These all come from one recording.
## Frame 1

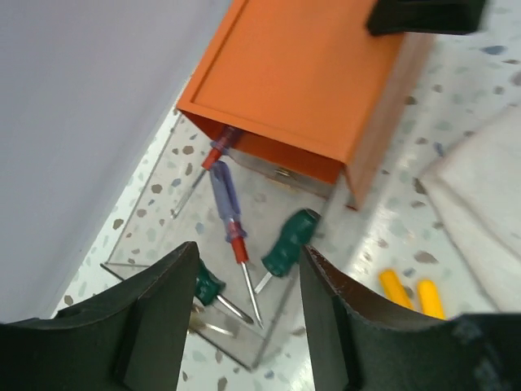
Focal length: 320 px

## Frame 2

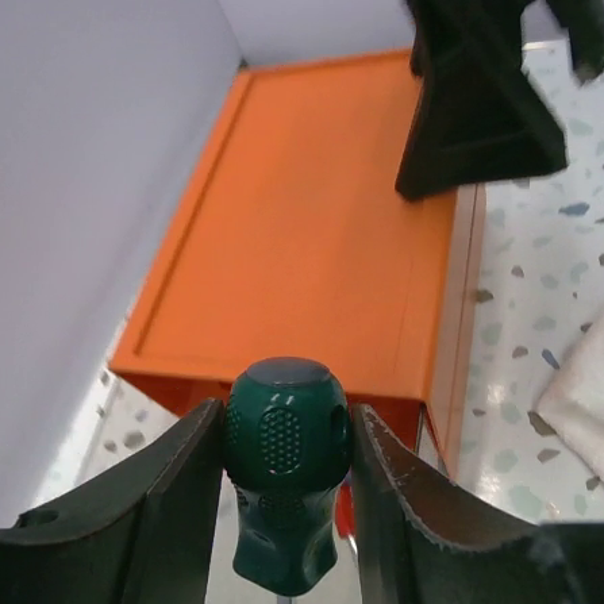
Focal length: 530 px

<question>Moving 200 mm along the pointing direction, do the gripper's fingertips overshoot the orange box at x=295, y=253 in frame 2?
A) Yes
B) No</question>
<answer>A</answer>
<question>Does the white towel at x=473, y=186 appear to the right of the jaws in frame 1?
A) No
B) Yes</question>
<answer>B</answer>
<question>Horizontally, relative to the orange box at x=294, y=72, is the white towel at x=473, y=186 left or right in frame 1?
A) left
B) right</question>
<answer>B</answer>
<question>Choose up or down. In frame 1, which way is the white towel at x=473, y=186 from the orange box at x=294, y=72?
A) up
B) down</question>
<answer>B</answer>
